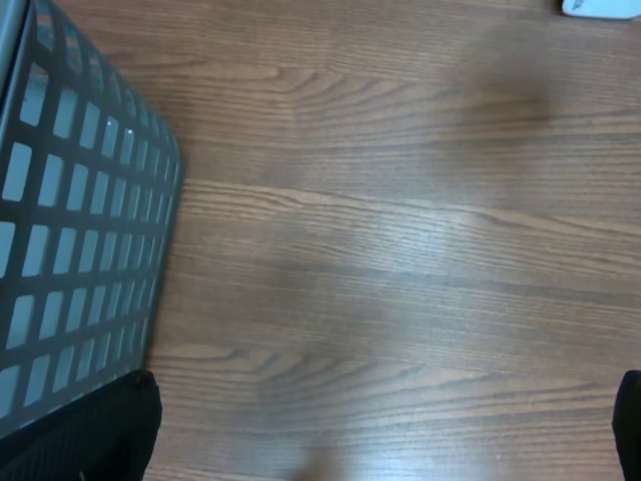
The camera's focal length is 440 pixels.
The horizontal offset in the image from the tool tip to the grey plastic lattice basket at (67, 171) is 0.167 m to the left.
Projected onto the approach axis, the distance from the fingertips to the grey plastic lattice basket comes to 0.153 m.
